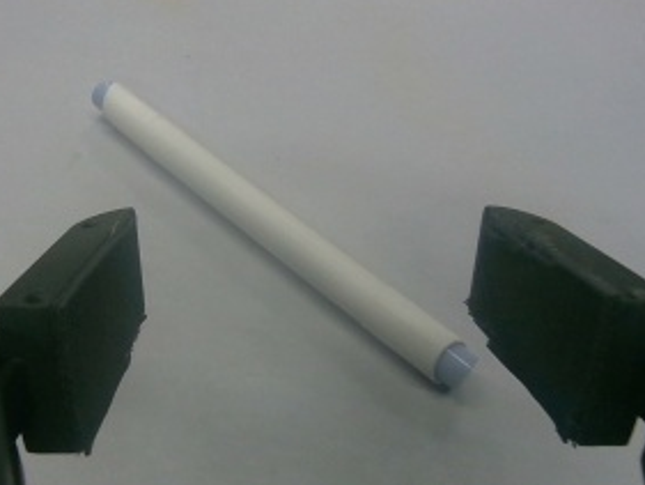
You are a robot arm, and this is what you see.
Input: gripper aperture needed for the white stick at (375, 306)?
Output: 1.2 cm
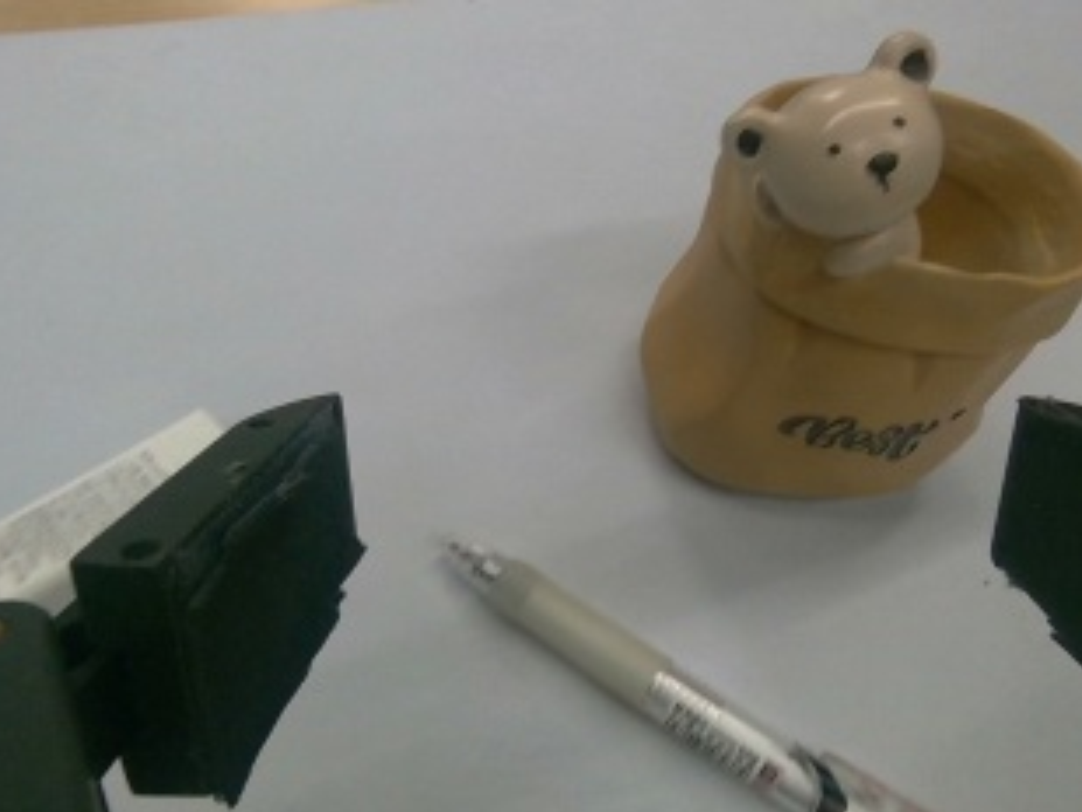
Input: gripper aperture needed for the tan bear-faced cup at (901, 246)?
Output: 7.4 cm
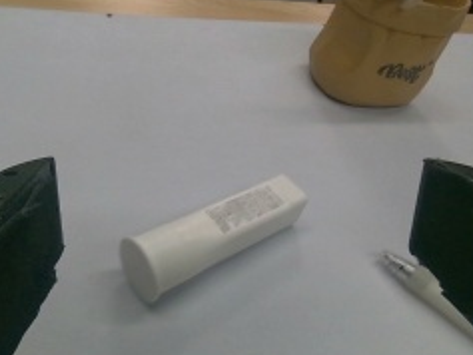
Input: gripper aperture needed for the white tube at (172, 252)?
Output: 2.3 cm
